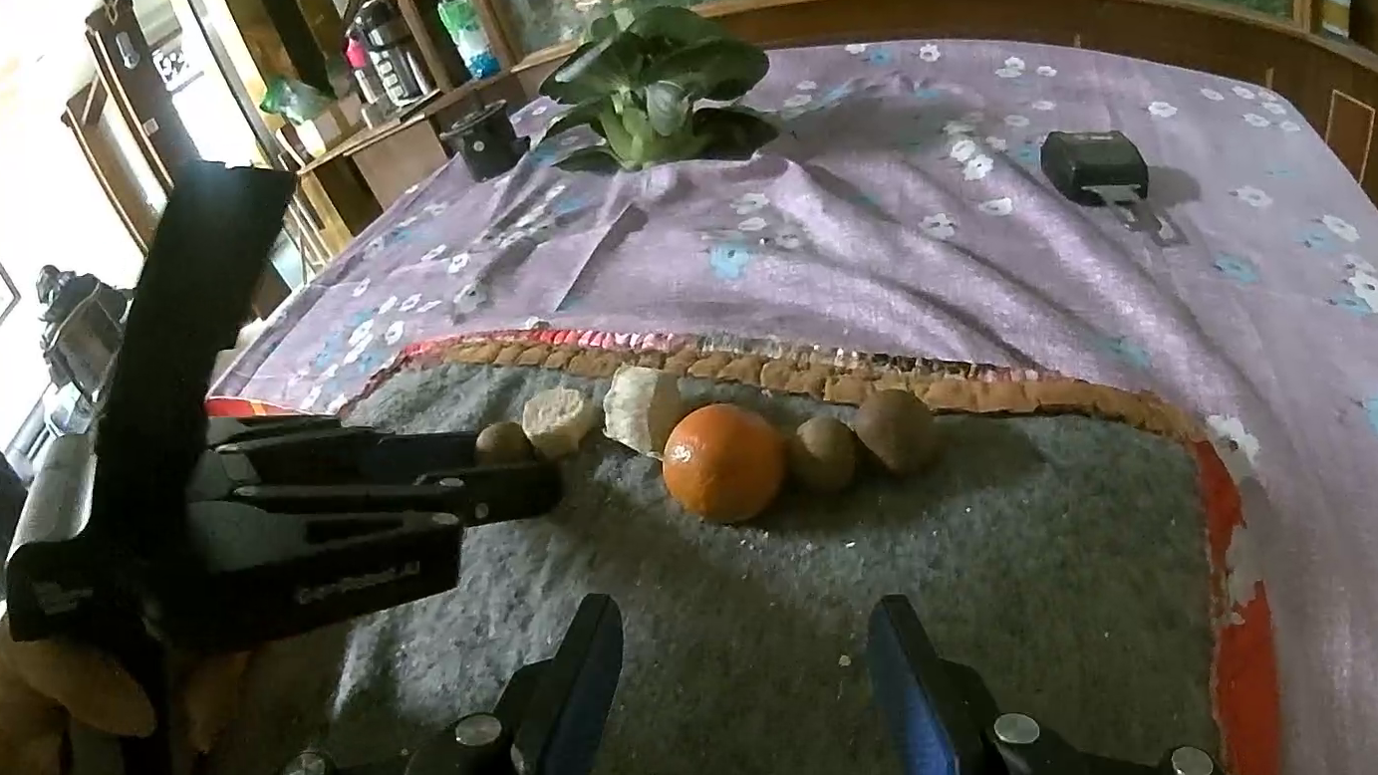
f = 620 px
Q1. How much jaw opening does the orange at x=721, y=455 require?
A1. 3.4cm

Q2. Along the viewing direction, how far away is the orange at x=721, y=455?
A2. 16.3cm

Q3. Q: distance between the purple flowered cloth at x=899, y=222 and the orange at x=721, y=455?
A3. 17.2cm

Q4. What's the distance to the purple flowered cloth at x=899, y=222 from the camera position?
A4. 26.8cm

